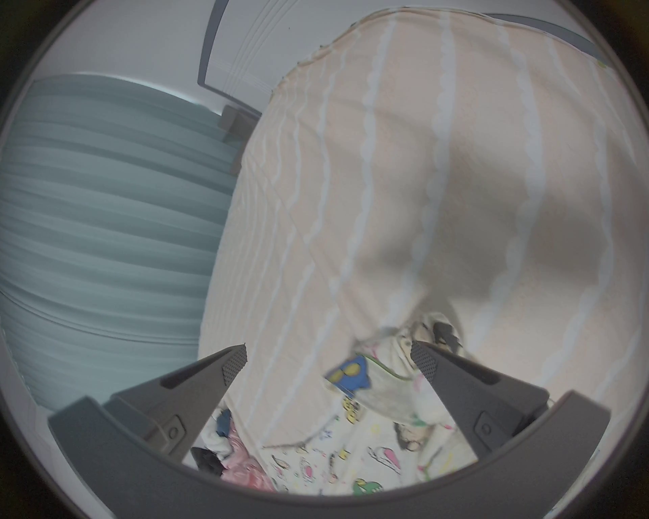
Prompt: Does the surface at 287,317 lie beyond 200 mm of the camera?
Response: yes

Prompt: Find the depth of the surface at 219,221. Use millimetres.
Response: about 1115 mm

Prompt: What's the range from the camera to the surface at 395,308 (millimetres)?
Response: about 144 mm

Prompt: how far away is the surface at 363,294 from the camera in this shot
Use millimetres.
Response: about 177 mm

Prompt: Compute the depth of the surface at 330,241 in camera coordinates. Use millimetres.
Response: about 228 mm

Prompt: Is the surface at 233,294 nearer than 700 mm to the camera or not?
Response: yes

